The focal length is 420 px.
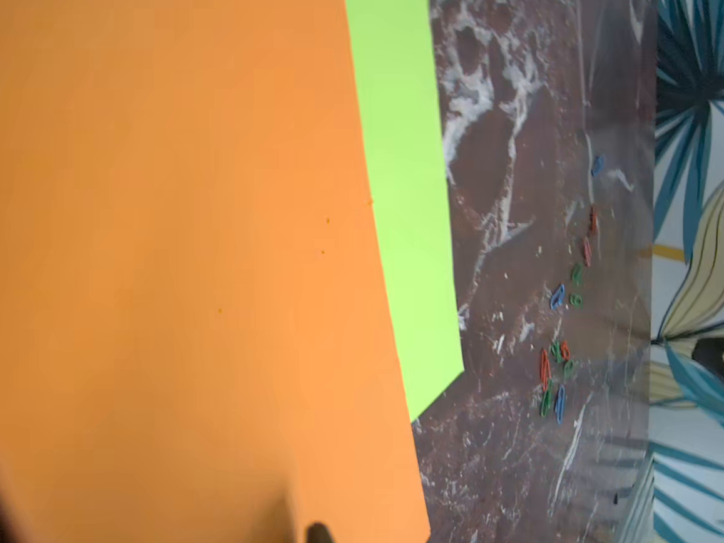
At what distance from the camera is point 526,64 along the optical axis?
0.920 ft

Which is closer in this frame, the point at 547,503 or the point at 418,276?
the point at 418,276

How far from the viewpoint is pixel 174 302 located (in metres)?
0.089

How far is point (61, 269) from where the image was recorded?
71 millimetres

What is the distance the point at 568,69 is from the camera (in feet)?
1.133

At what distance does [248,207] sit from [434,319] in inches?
4.59

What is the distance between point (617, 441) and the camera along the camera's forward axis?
20.77 inches

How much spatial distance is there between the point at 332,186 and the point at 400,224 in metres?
0.043

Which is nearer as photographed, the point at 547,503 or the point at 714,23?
the point at 547,503

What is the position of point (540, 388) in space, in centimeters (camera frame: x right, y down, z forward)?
(11.8, 7.7, 31.9)

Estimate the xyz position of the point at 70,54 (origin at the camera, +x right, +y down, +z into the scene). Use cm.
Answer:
(-5.5, -3.8, 7.2)

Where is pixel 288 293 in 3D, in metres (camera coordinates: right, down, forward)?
(-0.022, 0.006, 0.120)

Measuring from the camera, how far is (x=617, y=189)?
48.0 centimetres

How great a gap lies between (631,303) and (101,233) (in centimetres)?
59.9

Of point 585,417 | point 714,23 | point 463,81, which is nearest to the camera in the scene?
point 463,81

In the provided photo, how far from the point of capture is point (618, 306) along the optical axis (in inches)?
19.97

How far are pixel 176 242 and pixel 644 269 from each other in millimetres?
651

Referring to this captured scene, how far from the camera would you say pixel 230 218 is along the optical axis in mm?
102

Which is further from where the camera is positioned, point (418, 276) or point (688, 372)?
point (688, 372)

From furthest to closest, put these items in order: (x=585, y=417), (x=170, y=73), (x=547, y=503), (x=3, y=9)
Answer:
(x=585, y=417) → (x=547, y=503) → (x=170, y=73) → (x=3, y=9)

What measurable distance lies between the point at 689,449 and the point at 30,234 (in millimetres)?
861

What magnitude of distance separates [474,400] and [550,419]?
132mm

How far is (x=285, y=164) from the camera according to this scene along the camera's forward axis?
4.71 inches
